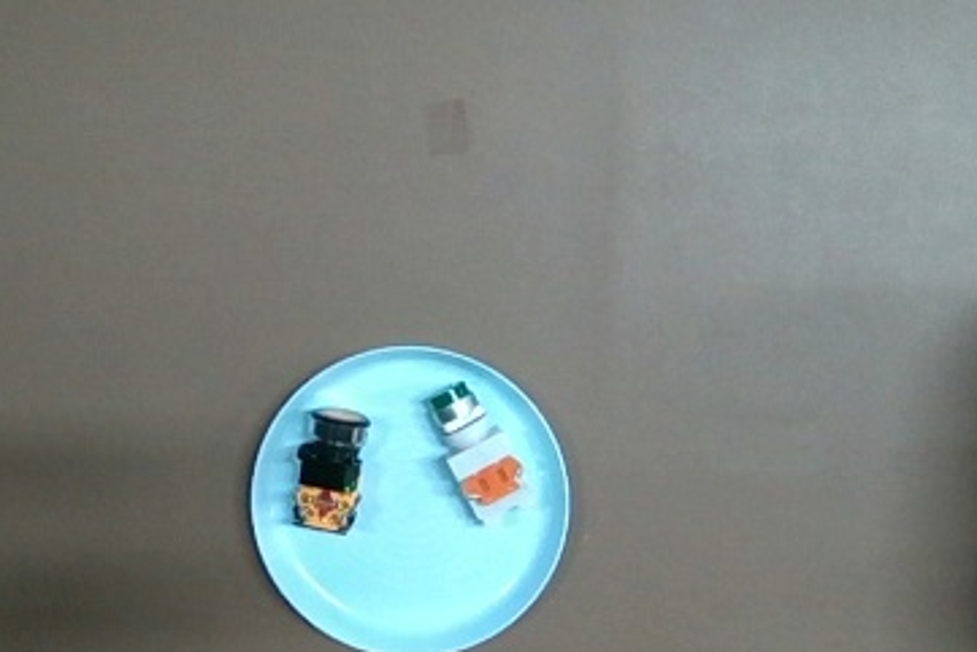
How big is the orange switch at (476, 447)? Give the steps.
Real size ≈ 7.9 cm
Endpoints: (449, 389), (507, 513)
Size in pixels = √((507 − 449)² + (513 − 389)²) = 137 px
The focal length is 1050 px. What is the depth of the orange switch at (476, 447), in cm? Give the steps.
Depth = focal length × real size ÷ size in pixels = 1050 × 7.9 ÷ 137 = 60.5 cm
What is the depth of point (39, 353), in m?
0.617
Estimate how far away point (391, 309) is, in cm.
60.8
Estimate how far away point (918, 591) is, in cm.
61.9
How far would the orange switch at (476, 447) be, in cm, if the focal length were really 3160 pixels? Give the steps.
Depth = focal length × real size ÷ size in pixels = 3160 × 7.9 ÷ 137 = 182.2 cm
